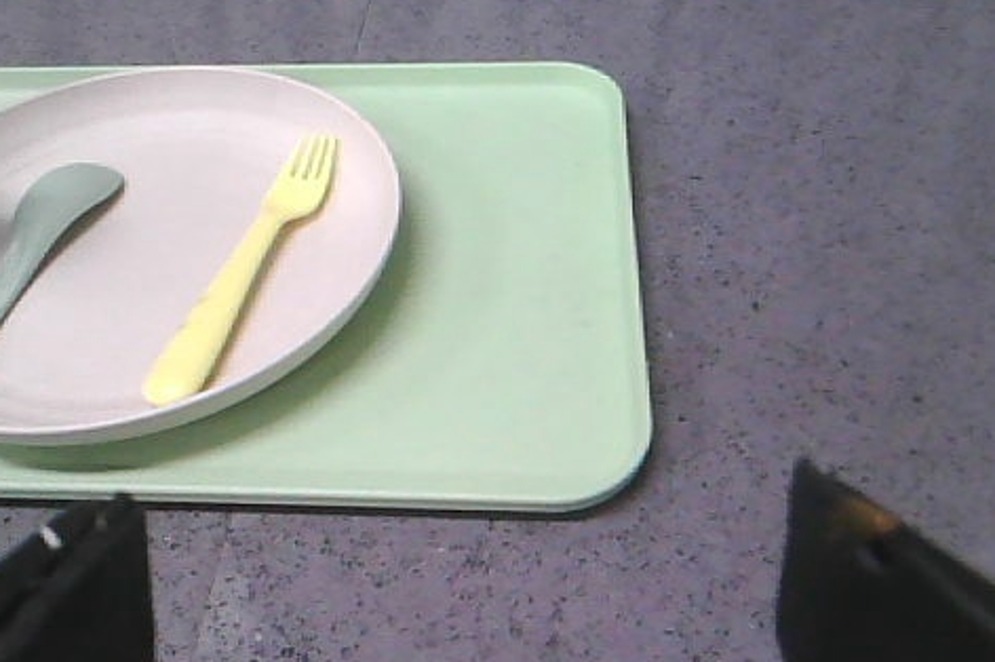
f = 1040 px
How far in front of the tool tip does the cream plate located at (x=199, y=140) sit along the gripper's axis, ignoring sideways offset? Tell me briefly.
Answer:
Something like 0.391 metres.
Lateral shift needed to align the end effector with the yellow fork? Tell me briefly.
Answer:
From here, 0.068 metres to the left.
Tell me if the grey-green spoon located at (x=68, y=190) is further right than the fingers. Yes or no?
Answer:
No
How far to the left or right of where the gripper is pointing is the green tray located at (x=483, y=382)? Tell me briefly.
Answer:
Estimate: 0.012 metres to the right.
How far is the green tray beyond where the jaws currently end, along the gripper axis? Tell me briefly.
Answer:
Roughly 0.249 metres ahead of the tips.
Lateral offset direction of the cream plate relative to the TCP: left or right? Tell me briefly.
Answer:
Left, I think.
Moving forward 0.6 metres along where it's aimed, does the hand stay short of the grey-green spoon? Yes or no?
Answer:
No
